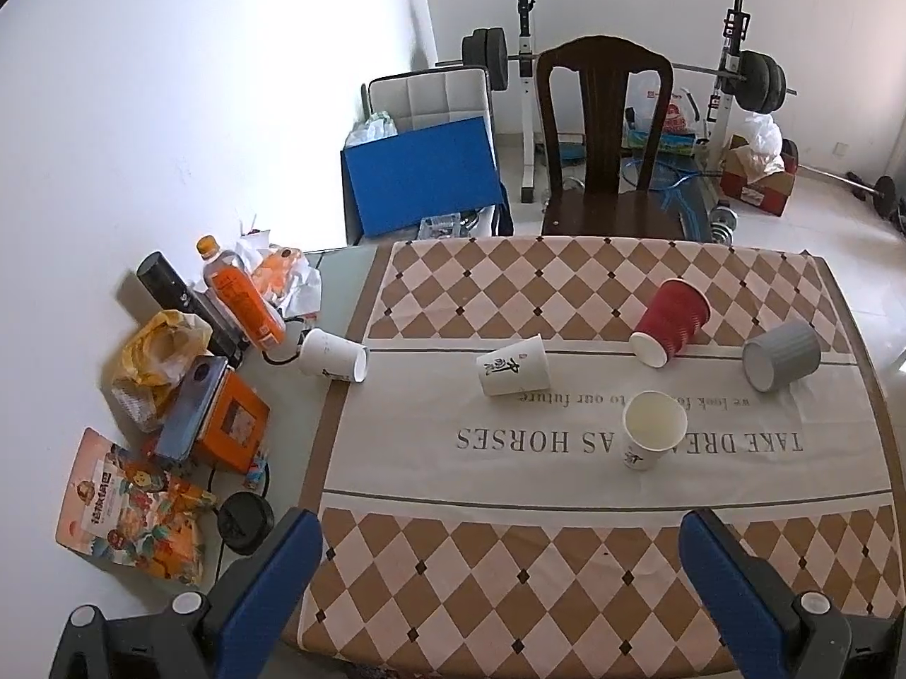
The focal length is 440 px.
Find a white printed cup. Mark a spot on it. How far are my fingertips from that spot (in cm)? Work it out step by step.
Where the fingertips would meet: pixel (497, 497), depth ≈ 13.1 cm
White printed cup: pixel (515, 368), depth ≈ 53.2 cm
Forward = object depth - fingertip depth = 53.2 - 13.1 = 40.1 cm
Right of the fingertips ≈ 2.2 cm
Down from the fingertips ≈ -5.4 cm
Total distance = √(forward² + right² + down²) = √(40.1² + 2.2² + (-5.4)²) = 40.5 cm
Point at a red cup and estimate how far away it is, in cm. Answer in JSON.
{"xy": [671, 321], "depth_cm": 53.8}
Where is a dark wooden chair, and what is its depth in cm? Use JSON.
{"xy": [605, 138], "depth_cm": 116.0}
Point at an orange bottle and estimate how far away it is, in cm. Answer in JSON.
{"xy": [241, 293], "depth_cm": 55.1}
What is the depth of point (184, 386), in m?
0.483
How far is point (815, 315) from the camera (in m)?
0.604
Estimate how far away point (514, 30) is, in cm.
165.2
